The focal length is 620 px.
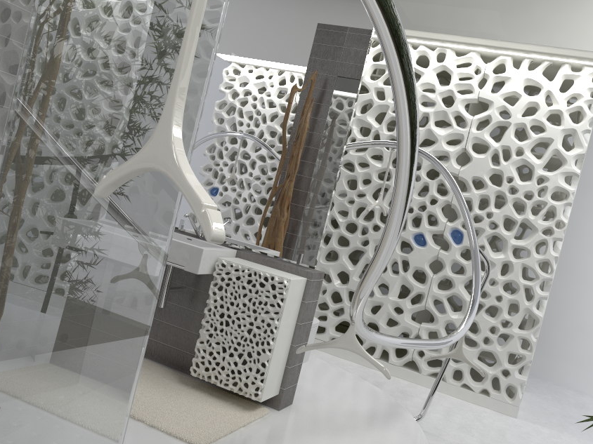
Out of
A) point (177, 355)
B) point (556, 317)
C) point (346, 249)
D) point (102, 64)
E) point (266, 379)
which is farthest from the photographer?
point (556, 317)

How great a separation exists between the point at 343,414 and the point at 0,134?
2949 millimetres

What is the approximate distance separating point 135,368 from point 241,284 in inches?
51.8

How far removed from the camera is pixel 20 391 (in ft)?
5.84

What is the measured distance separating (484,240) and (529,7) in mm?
2018

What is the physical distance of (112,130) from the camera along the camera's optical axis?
1.87 metres

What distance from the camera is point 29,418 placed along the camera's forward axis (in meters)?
1.84

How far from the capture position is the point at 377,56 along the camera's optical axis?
6751 mm

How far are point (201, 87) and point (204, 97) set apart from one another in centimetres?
4

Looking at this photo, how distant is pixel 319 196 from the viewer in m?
3.81

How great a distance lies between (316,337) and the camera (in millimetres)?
6145

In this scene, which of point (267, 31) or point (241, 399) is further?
point (267, 31)

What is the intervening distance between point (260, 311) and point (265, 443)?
27.6 inches

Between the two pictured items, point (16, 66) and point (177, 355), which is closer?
point (16, 66)

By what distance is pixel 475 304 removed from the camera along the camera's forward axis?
13.3ft

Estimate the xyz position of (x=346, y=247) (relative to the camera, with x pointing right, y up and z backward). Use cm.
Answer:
(49, -25, -612)

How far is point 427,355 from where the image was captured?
5712 millimetres

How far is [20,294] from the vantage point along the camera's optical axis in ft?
5.57

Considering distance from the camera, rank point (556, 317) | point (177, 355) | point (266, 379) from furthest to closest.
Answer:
point (556, 317)
point (177, 355)
point (266, 379)

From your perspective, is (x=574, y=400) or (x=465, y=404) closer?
(x=465, y=404)

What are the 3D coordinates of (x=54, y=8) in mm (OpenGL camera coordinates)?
(-608, 538, -1574)

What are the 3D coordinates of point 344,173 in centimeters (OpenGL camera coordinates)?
(47, 48, -614)

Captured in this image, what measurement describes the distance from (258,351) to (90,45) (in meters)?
2.44
